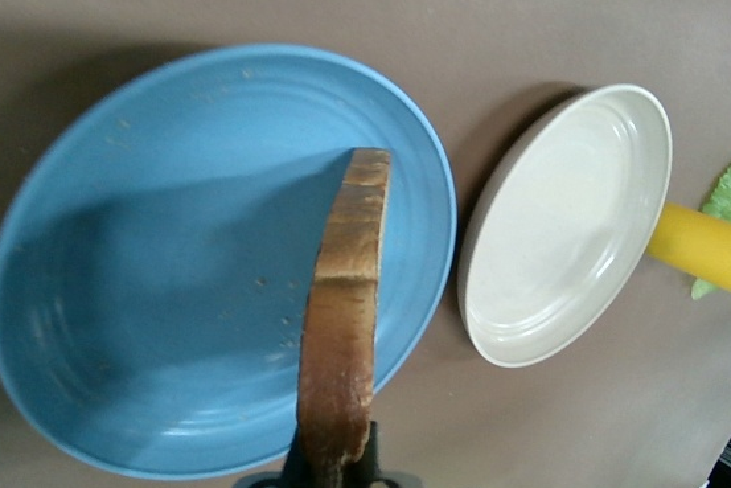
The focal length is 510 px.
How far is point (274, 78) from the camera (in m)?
0.190
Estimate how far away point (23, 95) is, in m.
0.163
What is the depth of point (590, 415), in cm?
57.1
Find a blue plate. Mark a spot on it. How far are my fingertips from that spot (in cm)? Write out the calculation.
Where the fingertips would meet: at (335, 450), depth: about 16.4 cm
Blue plate: at (156, 250), depth: about 20.4 cm
Ahead = object depth - fingertip depth = 20.4 - 16.4 = 4.0 cm
Right of the fingertips: about -7.4 cm
Down from the fingertips: about -6.5 cm
Total distance = sqrt(ahead^2 + right^2 + down^2) = sqrt(4.0^2 + (-7.4)^2 + (-6.5)^2) = 10.6 cm
